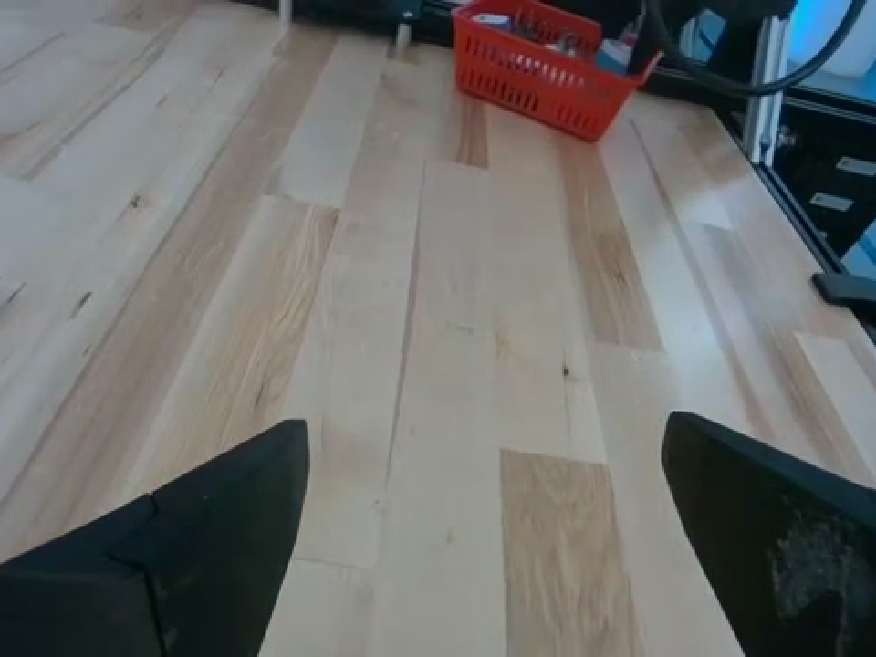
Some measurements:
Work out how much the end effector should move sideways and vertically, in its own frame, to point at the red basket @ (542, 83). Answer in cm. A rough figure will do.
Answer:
right 7 cm, up 8 cm
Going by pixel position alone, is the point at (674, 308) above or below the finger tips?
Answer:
above
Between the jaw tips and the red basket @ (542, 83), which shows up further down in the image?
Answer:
the jaw tips
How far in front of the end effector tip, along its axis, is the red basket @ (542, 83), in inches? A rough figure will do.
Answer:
15 in
